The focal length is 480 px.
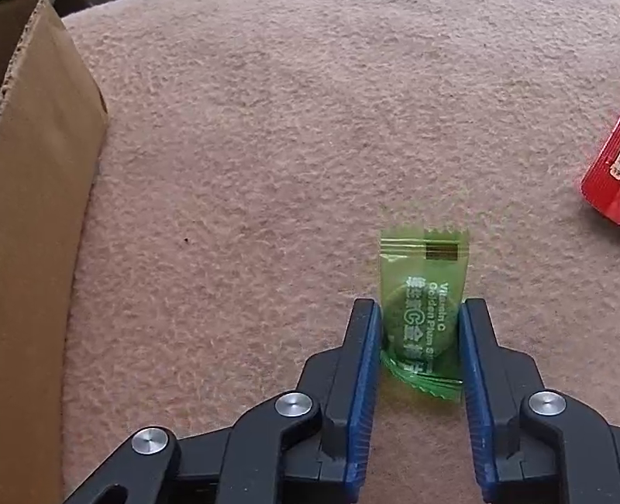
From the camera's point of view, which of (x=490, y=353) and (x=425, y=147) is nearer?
(x=490, y=353)

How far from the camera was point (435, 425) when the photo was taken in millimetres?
117

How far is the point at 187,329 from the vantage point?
0.140 m

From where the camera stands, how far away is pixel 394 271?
119mm

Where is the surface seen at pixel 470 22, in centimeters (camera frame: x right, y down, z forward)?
(6.4, -9.6, 17.5)

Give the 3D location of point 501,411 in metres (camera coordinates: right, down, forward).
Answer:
(0.032, 0.029, 0.075)

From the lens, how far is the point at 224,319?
140mm

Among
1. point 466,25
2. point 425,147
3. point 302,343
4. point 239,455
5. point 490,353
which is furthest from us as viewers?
point 466,25

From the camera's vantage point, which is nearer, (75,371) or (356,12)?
(75,371)

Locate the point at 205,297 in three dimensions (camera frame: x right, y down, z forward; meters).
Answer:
(-0.032, 0.014, 0.143)

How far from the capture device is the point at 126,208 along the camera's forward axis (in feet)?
0.534

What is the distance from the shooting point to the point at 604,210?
0.129 meters

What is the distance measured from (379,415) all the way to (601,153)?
11.2 centimetres

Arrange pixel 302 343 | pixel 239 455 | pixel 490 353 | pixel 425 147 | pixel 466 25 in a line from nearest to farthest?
1. pixel 239 455
2. pixel 490 353
3. pixel 302 343
4. pixel 425 147
5. pixel 466 25

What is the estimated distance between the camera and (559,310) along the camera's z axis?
12.4cm

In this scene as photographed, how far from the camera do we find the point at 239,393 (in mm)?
130

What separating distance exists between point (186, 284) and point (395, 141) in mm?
83

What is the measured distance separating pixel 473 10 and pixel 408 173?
92 mm

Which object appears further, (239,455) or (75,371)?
(75,371)

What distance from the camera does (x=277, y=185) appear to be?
155 millimetres

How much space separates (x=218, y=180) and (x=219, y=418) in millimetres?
77

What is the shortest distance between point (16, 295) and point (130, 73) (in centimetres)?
11.8

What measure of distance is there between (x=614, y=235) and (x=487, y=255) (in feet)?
0.145
